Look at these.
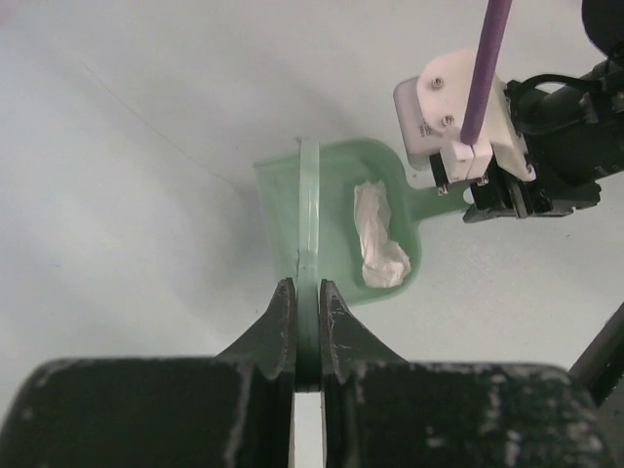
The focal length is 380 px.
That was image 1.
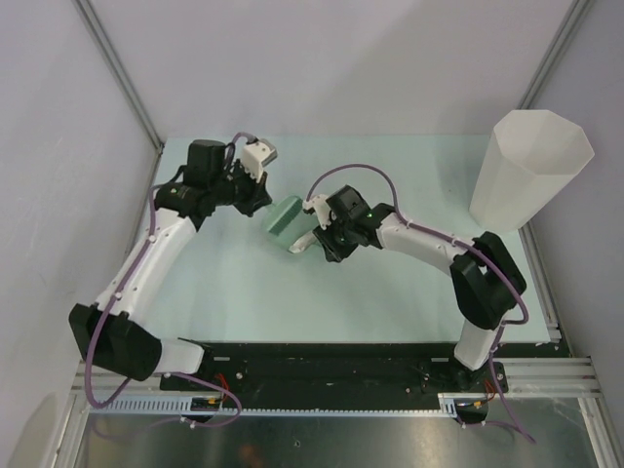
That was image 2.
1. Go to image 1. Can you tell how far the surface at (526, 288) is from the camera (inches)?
15.4 in from the camera.
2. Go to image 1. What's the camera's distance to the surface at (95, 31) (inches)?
16.7 in.
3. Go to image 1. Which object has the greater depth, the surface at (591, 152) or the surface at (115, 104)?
The surface at (115, 104) is the more distant one.
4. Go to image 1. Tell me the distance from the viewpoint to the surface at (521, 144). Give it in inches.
Depth: 7.8 in.
